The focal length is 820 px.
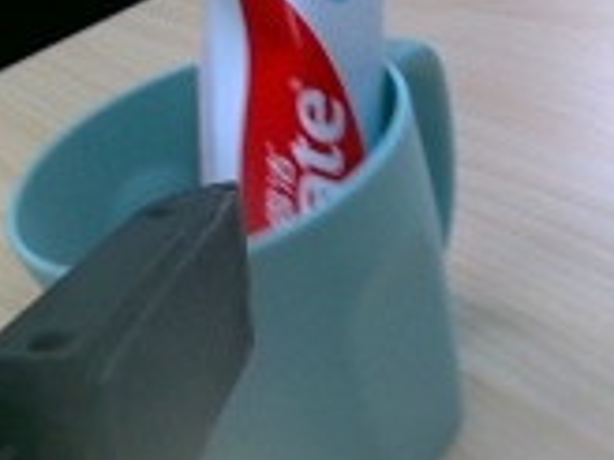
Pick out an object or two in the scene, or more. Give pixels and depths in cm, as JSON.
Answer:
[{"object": "mug", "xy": [316, 289], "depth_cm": 16.7}]

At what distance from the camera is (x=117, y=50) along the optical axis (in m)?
0.52

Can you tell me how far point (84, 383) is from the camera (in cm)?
6.9

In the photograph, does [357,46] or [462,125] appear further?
[462,125]

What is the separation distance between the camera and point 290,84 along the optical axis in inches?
6.83

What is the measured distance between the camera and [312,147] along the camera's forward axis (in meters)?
0.18

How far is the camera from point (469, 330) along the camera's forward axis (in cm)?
25.0

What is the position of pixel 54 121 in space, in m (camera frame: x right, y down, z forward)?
(-0.128, -0.058, 0.460)

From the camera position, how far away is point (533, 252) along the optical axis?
26.6 centimetres

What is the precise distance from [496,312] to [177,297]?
0.598ft

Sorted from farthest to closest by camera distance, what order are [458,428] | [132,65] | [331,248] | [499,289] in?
[132,65] > [499,289] > [458,428] > [331,248]

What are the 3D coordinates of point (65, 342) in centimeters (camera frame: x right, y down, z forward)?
(-1.9, 0.9, 7.3)

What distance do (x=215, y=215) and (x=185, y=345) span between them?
16mm

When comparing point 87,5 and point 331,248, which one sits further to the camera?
point 87,5

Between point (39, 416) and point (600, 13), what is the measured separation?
0.38 meters

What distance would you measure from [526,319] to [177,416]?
7.03 inches

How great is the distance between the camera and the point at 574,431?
20.8cm

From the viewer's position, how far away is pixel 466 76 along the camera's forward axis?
0.38 metres
